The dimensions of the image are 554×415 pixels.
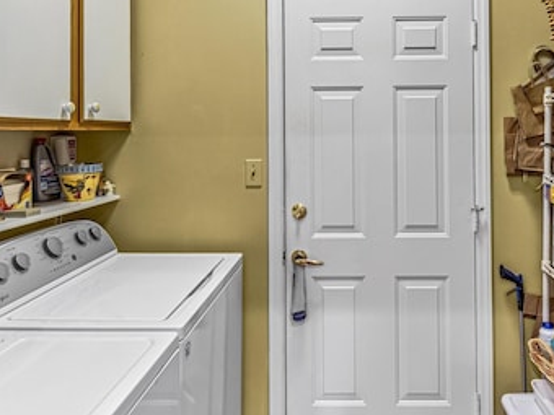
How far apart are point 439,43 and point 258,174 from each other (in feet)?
3.17

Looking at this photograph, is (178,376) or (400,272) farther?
(400,272)

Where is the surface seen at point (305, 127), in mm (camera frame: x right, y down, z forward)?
(129, -348, 2207)

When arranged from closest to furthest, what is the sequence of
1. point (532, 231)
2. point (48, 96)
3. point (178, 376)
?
point (178, 376)
point (48, 96)
point (532, 231)

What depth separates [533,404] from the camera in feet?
6.46

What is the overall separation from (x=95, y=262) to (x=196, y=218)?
428 millimetres

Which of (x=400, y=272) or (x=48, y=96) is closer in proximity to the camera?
(x=48, y=96)

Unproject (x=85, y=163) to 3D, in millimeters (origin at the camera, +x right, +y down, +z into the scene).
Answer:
(-810, -204, 2400)

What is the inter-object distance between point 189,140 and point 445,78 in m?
1.14

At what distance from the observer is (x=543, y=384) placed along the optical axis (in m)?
1.95

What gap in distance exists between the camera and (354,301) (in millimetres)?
2253

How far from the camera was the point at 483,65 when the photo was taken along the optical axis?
202 cm

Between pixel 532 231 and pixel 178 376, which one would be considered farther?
pixel 532 231

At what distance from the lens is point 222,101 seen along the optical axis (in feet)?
7.49

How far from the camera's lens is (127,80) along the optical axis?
2.28 meters

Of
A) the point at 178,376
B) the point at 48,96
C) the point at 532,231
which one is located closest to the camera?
the point at 178,376

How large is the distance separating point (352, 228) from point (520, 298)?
768 millimetres

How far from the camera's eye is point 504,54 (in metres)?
2.01

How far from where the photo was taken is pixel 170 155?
236 centimetres

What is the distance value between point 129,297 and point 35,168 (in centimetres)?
75

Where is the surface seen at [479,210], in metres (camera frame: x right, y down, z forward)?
(0.87, 0.01, 2.10)

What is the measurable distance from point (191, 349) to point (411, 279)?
1027 mm

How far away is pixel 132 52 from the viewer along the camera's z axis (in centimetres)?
233
